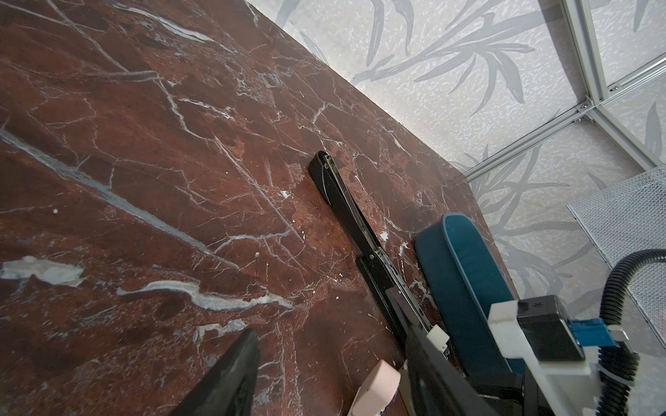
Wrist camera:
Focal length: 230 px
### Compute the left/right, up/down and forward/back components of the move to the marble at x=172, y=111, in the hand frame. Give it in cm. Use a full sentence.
Relative to the gripper's fingertips, the marble at x=172, y=111 is positioned 15.4 centimeters to the left, 6.3 centimeters up and 18.4 centimeters forward.

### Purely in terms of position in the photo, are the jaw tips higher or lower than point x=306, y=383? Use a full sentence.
The jaw tips are higher in the photo.

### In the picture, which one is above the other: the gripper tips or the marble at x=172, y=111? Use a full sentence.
The marble at x=172, y=111 appears above the gripper tips in the picture.

